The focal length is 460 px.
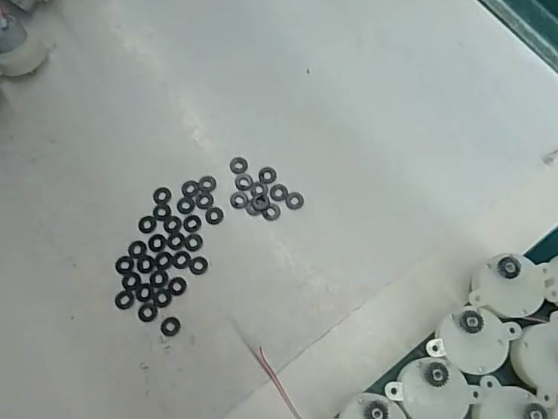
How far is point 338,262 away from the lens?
0.26 m

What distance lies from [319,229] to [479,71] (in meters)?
0.14

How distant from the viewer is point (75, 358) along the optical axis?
9.93 inches

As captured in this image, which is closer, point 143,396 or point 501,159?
point 143,396

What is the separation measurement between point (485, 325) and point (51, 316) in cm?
23.0

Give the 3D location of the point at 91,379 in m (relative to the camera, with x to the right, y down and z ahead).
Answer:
(-0.100, 0.091, 0.248)

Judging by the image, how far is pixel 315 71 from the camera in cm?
30.0

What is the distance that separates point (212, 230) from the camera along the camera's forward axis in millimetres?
272

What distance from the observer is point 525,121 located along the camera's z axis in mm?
284

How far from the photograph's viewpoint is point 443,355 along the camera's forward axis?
227 mm

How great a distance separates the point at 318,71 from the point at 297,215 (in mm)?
97

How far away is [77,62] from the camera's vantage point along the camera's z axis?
0.31 metres

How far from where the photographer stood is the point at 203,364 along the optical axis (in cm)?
24.9

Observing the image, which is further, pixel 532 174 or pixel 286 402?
pixel 532 174

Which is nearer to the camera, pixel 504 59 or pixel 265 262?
pixel 265 262

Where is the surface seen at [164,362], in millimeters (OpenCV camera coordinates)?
(-61, 82, 250)

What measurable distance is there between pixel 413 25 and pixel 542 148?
0.11 meters

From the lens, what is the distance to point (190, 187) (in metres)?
0.28

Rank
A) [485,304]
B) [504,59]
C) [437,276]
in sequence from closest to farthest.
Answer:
1. [485,304]
2. [437,276]
3. [504,59]

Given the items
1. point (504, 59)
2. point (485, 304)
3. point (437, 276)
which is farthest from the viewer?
point (504, 59)

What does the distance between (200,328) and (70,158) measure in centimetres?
13.3

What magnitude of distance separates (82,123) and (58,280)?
0.328 feet

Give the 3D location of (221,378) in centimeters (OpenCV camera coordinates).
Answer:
(-3.1, 9.0, 24.8)
